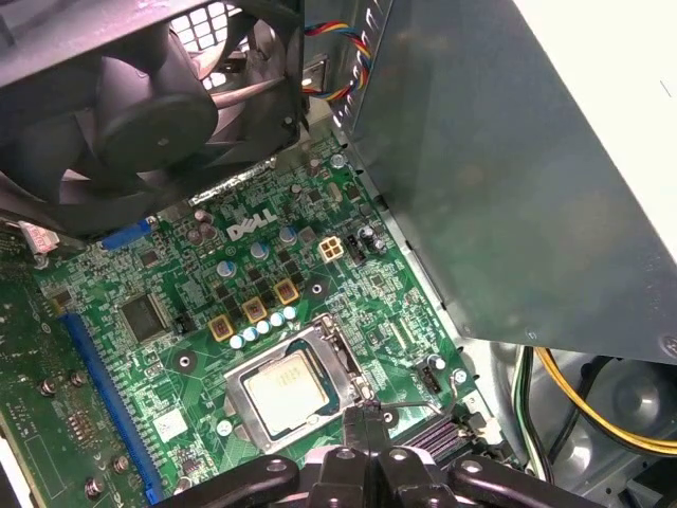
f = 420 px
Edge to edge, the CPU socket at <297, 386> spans 45 millimetres.
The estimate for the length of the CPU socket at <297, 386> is 63 millimetres.
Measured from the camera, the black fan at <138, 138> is 118 millimetres away.
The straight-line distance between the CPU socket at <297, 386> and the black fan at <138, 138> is 137 millimetres.
